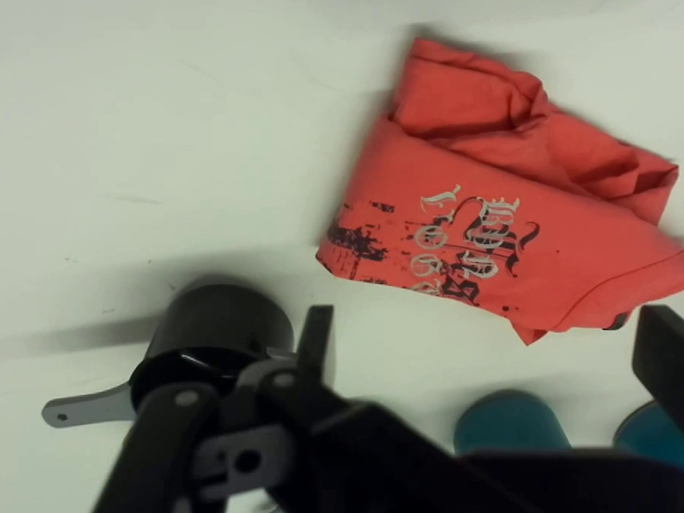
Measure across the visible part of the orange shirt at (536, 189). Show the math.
Actual size ≈ 15.6 cm
Endpoints: (493, 312), (564, 113)
Size in pixels = √((564 - 493)² + (312 - 113)²) = 211 px
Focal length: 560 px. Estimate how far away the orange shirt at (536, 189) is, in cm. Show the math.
Distance = focal length × actual size / size in pixels = 560 × 15.6 / 211 = 41.4 cm
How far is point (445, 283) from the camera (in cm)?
42.8
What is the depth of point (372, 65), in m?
0.37
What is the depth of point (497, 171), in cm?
37.3
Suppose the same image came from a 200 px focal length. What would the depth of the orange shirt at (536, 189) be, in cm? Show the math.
Distance = focal length × actual size / size in pixels = 200 × 15.6 / 211 = 14.8 cm
